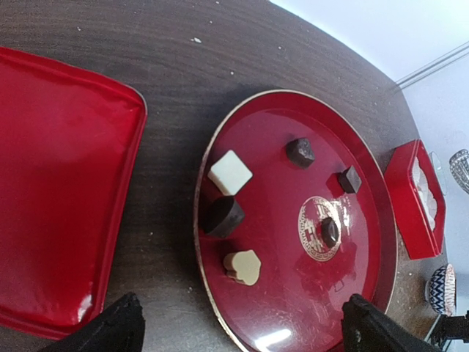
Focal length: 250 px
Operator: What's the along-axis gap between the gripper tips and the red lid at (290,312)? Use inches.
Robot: Looks like 2.9 inches.
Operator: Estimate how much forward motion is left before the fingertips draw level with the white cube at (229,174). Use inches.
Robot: About 4.3 inches, forward only.
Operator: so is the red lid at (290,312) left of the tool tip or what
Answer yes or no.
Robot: no
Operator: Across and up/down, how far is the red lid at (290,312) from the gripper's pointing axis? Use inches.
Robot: Move 1.7 inches to the right and 4.1 inches down.
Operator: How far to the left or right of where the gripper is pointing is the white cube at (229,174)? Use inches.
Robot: Estimate: 0.4 inches to the left.
